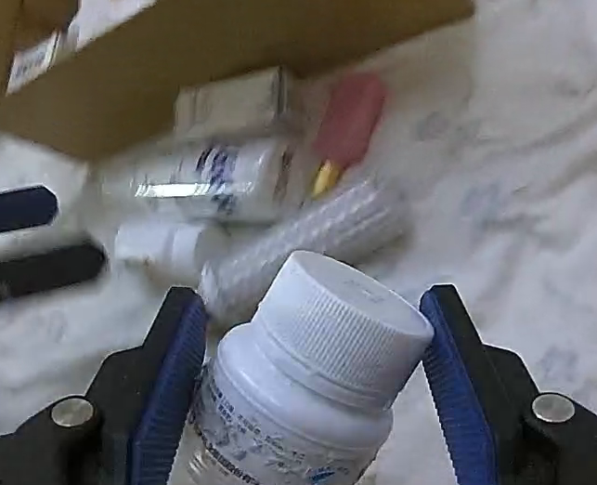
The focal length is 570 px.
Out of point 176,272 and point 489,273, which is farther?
point 176,272

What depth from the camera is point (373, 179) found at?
0.230 metres

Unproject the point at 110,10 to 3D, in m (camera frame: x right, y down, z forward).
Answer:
(-0.119, -0.140, 0.320)

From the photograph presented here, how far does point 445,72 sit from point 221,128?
0.112 meters

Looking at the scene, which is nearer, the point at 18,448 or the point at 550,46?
the point at 18,448

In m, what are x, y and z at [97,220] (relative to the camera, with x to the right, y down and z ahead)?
(-0.128, -0.011, 0.351)

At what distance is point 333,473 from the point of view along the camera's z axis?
102mm

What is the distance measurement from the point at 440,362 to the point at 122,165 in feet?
0.974

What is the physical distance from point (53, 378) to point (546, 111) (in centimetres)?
31.9

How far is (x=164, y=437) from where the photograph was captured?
0.086 metres

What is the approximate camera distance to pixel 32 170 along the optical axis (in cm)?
41.2

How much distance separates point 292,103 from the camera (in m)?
0.273

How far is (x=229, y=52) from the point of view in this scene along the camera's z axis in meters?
0.261

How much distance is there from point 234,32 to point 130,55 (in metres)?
0.053

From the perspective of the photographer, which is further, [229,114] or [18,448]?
[229,114]

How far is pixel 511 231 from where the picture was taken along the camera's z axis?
0.214m

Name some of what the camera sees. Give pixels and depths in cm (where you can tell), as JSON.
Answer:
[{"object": "cardboard box", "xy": [269, 16], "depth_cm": 23.3}, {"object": "white pill bottle", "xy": [297, 415], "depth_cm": 9.7}, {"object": "bulb", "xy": [316, 239]}]

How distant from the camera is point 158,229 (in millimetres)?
287
